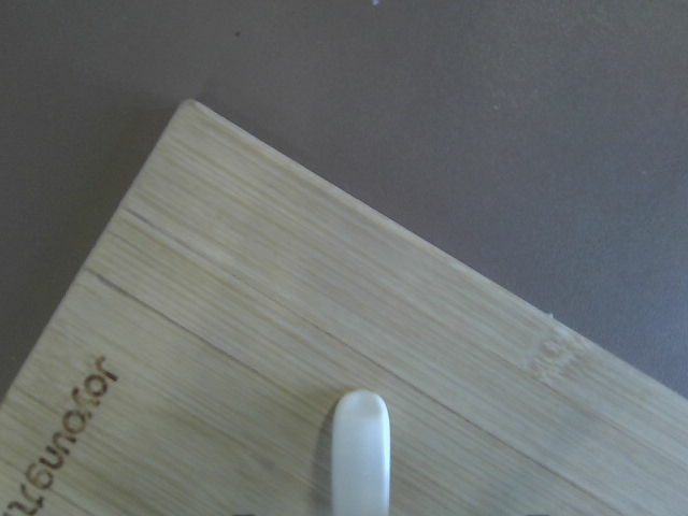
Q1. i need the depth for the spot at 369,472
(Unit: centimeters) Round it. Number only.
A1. 14

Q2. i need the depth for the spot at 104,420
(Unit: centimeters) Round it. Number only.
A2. 16

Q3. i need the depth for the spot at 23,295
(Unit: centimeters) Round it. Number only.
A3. 17

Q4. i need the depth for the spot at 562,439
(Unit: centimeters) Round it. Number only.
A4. 16

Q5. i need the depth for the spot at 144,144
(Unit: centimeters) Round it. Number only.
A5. 17

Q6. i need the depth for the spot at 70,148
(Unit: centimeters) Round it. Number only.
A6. 17

